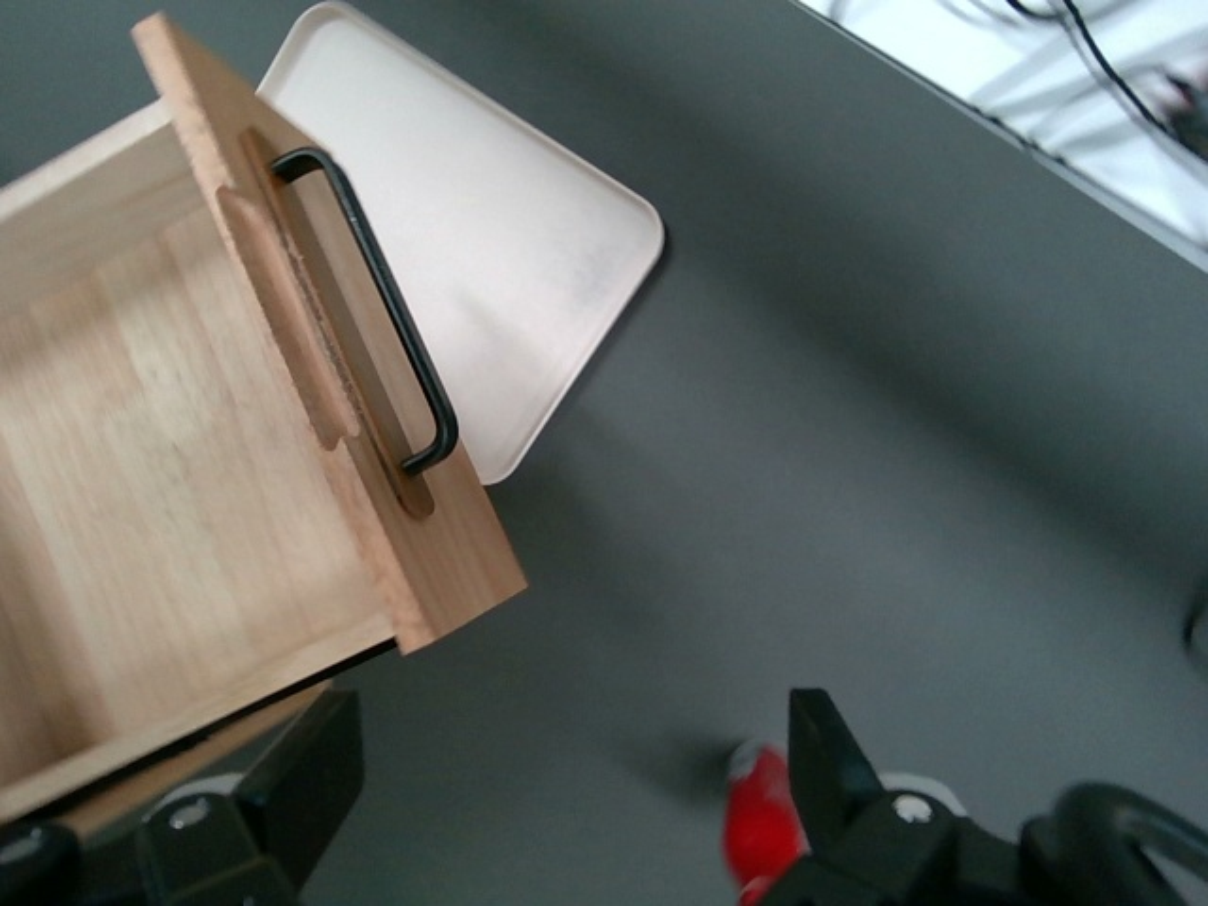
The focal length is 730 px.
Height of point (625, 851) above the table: 0.0 centimetres
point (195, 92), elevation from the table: 30.5 centimetres
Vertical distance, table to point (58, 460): 21.7 centimetres
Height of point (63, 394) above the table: 21.6 centimetres
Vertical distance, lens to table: 57.9 centimetres
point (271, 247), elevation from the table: 29.6 centimetres
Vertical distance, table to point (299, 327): 29.7 centimetres
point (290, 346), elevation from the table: 30.5 centimetres
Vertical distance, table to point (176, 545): 21.8 centimetres
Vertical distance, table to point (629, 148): 0.0 centimetres
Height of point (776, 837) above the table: 12.8 centimetres
